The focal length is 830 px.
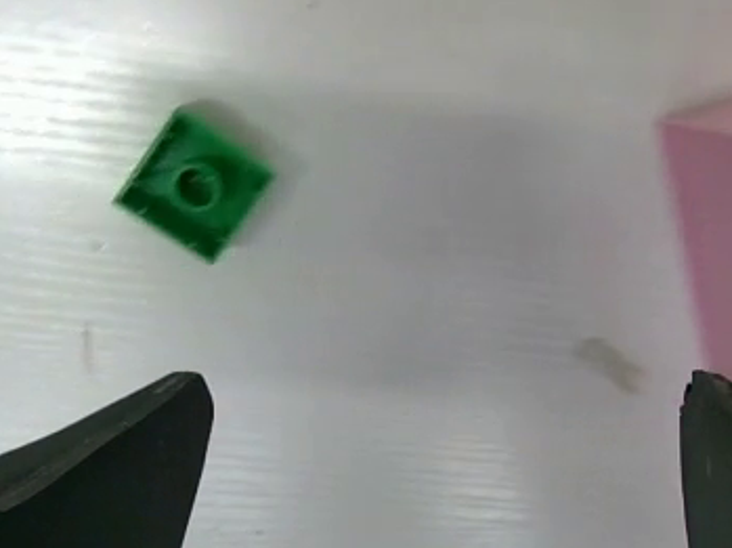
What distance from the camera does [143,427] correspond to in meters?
0.123

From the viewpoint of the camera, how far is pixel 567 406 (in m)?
0.287

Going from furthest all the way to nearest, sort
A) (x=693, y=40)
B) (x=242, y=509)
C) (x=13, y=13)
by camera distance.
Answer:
1. (x=242, y=509)
2. (x=693, y=40)
3. (x=13, y=13)

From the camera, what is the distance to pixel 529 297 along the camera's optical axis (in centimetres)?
27.5

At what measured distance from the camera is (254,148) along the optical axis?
0.253 metres

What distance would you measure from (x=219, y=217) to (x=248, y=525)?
11.1cm

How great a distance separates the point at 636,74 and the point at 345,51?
9.3 centimetres

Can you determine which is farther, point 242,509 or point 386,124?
point 242,509

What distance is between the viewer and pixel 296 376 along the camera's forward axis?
27.3 centimetres

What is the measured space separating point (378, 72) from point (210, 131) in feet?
0.177

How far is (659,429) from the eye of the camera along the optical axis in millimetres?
294

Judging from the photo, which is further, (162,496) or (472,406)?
(472,406)

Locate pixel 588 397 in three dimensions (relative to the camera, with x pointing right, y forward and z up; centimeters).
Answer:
(8.0, 28.7, -4.4)

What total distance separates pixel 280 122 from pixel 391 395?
0.096m

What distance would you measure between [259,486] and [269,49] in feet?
0.465

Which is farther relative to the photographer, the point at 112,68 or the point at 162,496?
the point at 112,68

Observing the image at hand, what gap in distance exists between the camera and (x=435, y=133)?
0.845 ft

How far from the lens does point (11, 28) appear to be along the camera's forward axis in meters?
0.238

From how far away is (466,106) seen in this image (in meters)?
0.257

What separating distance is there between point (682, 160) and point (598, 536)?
0.474 ft

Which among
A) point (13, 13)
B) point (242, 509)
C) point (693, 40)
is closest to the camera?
point (13, 13)

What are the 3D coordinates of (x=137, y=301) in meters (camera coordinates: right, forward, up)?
(-0.070, 0.261, -0.009)

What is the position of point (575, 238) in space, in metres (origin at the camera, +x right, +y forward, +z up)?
(0.070, 0.272, 0.012)
